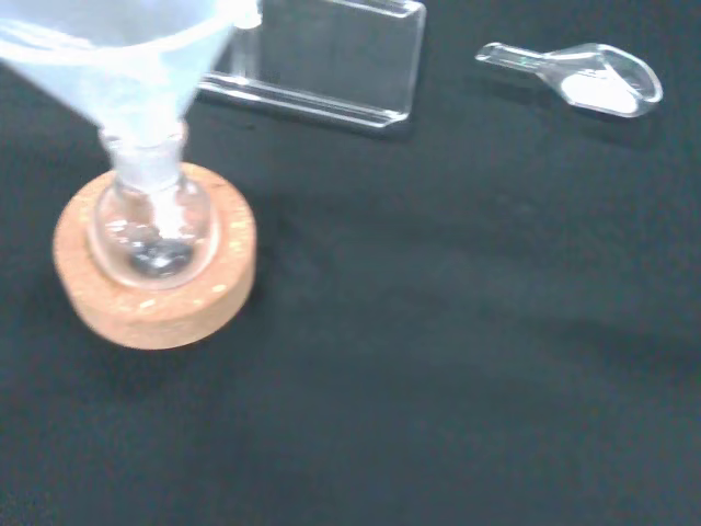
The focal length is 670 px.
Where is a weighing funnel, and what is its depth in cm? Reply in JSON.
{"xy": [579, 78], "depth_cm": 39.8}
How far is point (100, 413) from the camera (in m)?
0.27
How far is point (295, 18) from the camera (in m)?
0.40
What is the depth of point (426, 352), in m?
0.30
